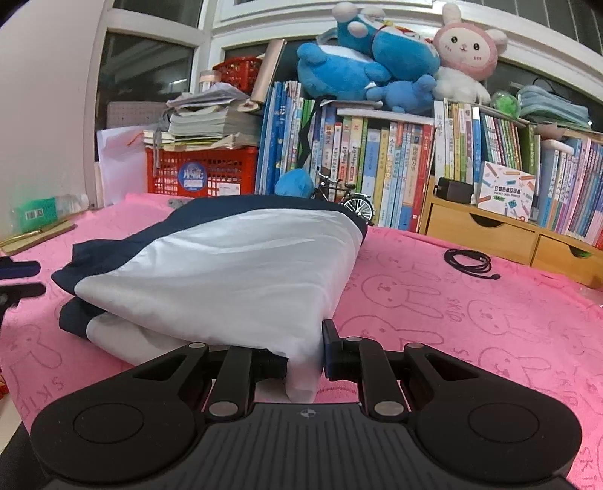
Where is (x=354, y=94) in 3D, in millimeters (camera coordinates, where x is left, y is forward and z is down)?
(-95, 514, -338)

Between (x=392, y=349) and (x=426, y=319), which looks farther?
(x=426, y=319)

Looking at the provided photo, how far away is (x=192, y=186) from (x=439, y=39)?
0.700 m

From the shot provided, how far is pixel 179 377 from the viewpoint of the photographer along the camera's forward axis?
66 millimetres

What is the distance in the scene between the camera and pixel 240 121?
1.770 feet

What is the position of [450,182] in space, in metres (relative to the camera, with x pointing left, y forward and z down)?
(-0.280, 0.498, -0.148)

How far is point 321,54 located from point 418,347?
0.573m

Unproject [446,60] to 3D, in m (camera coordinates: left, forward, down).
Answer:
(-0.314, 0.476, -0.448)

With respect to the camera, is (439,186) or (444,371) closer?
(444,371)

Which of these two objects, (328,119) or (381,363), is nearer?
(381,363)

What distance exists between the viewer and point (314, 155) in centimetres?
57.1

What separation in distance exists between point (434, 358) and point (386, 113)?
0.547 metres

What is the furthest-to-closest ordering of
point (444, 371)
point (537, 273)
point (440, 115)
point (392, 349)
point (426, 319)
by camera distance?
point (440, 115), point (537, 273), point (426, 319), point (392, 349), point (444, 371)

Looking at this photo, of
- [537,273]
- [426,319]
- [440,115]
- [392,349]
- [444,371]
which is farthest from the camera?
[440,115]

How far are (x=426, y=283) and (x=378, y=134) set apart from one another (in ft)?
1.107

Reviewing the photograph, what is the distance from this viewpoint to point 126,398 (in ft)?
0.172

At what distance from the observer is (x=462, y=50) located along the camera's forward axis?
0.441 metres

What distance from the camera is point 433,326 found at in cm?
27.5

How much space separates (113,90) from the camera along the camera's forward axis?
51.4 cm

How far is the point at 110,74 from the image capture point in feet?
1.586

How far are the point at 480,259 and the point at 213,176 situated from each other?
58.7 centimetres

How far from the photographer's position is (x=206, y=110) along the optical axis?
53.5cm

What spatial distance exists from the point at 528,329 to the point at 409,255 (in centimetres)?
23.3
